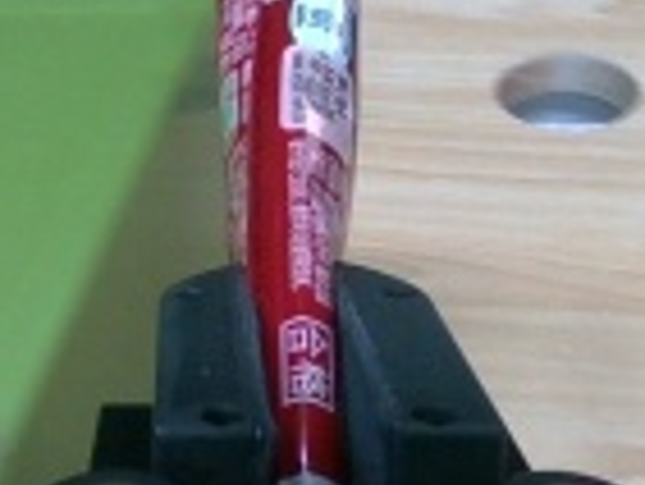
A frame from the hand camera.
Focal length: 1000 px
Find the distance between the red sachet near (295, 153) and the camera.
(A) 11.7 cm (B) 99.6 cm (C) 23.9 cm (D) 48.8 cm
A
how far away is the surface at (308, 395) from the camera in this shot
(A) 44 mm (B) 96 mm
B
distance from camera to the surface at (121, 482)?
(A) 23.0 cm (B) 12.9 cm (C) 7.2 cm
C
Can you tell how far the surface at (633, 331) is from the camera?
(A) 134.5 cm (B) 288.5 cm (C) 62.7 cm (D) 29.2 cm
D
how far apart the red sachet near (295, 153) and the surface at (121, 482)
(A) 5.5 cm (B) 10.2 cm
A
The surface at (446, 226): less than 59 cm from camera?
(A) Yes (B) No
A
